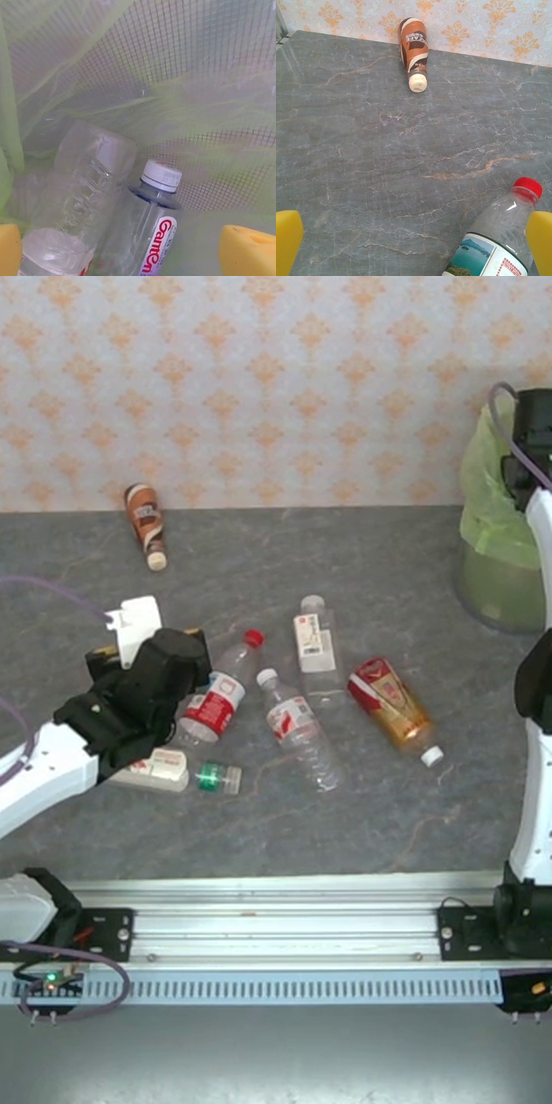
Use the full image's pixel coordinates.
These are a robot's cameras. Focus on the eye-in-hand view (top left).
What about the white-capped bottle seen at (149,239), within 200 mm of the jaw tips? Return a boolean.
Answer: true
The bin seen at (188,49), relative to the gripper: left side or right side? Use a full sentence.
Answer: To line up with the bin seen at (188,49), the gripper must shift right.
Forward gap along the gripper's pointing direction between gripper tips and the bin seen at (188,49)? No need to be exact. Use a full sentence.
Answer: To be level with the bin seen at (188,49), the gripper must still advance 0.10 m.
